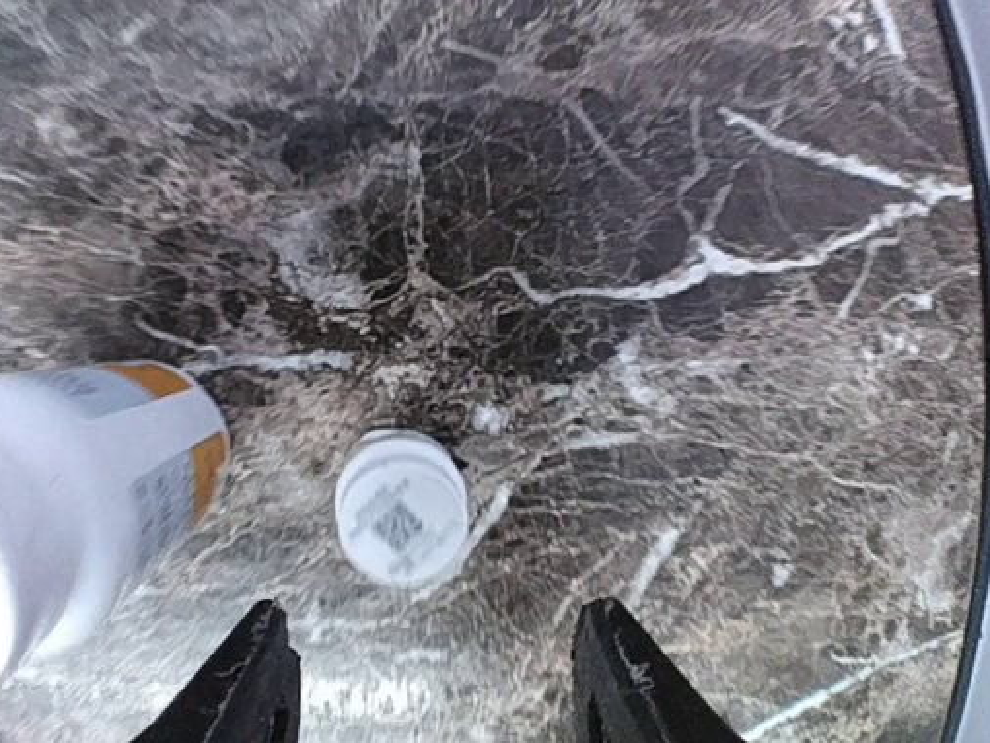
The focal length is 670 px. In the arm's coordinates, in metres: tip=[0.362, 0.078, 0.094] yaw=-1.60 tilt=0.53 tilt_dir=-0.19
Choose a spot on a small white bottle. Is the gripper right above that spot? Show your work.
Small white bottle: pixel (0, 512)
Going straight down, the gripper lands at: (423, 572)
Offset right in the image ≈ -0.058 m
Offset up in the image ≈ 0.022 m
Image right, in the arm's axes = (cos(yaw), sin(yaw)) = (cos(-1.60), sin(-1.60)) = (-0.029, -1.000)
Image up, in the arm's axes = (-sin(yaw), cos(yaw)) = (1.000, -0.029)
Move = offset right × image right + offset up × image up = -0.058 × (-0.029, -1.000) + 0.022 × (1.000, -0.029) = (0.024, 0.057) m
New position = tip + move = (0.362, 0.078) + (0.024, 0.057) = (0.386, 0.135) m
Length of the move = √(0.024² + 0.057²) = 0.062 m
Lined up (within 0.02 m)? 0.062 ≥ 0.02, so no
